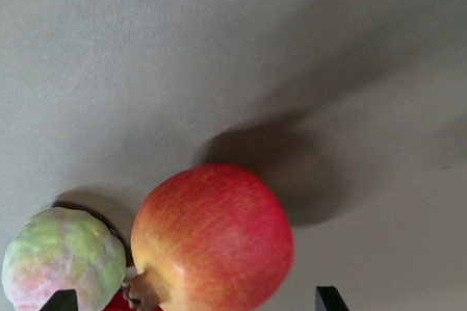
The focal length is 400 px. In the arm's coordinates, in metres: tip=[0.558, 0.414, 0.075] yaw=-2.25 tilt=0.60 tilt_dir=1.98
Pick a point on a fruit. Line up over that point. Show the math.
Fruit: at (213, 244)
Spot straight below the gripper: (202, 282)
Error right in the picture ≈ 0.002 m
Error up in the picture ≈ 0.010 m
Picture right, in the arm's axes = (cos(yaw), sin(yaw)) = (cos(-2.25), sin(-2.25)) = (-0.628, -0.778)
Picture up, in the arm's axes = (-sin(yaw), cos(yaw)) = (0.778, -0.628)
Move = error right * picture right + error up * picture up = 0.002 * (-0.628, -0.778) + 0.010 * (0.778, -0.628) = (0.007, -0.008) m
Target = tip + move = (0.558, 0.414) + (0.007, -0.008) = (0.565, 0.406) m
Length of the move = sqrt(0.007^2 + (-0.008)^2) = 0.011 m
Already lined up (within 0.02 m)? 0.011 < 0.02, so yes
